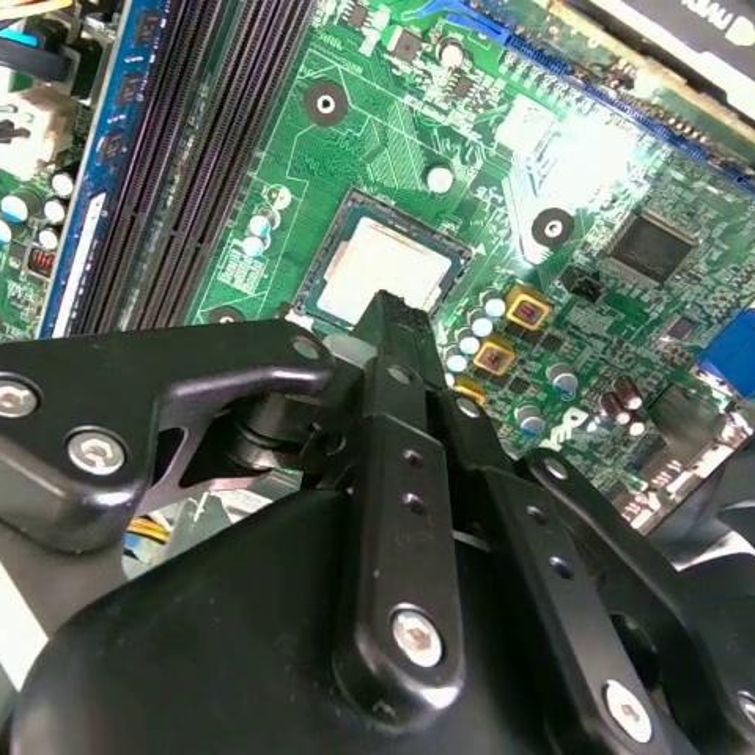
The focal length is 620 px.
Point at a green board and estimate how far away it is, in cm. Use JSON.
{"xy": [527, 145], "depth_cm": 17.4}
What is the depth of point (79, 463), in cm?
6.8
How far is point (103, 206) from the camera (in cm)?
17.5
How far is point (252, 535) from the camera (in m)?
0.074
